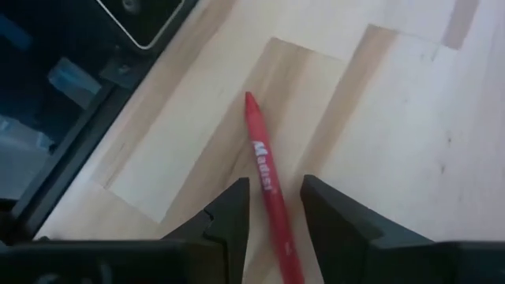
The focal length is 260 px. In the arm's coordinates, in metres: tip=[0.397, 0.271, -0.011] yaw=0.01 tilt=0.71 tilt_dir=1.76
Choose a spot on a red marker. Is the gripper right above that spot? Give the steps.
Red marker: at (267, 175)
Spot straight below the gripper: (277, 187)
Offset right in the image ≈ -0.004 m
Offset up in the image ≈ 0.005 m
Image right, in the arm's axes = (cos(yaw), sin(yaw)) = (cos(0.01), sin(0.01)) = (1.000, 0.010)
Image up, in the arm's axes = (-sin(yaw), cos(yaw)) = (-0.010, 1.000)
Move = offset right · image right + offset up · image up = -0.004 · (1.000, 0.010) + 0.005 · (-0.010, 1.000) = (-0.004, 0.005) m
Goal = tip + move = (0.397, 0.271) + (-0.004, 0.005) = (0.393, 0.276) m
Length of the move = √((-0.004)² + 0.005²) = 0.006 m
Lined up (within 0.02 m)? 0.006 < 0.02, so yes
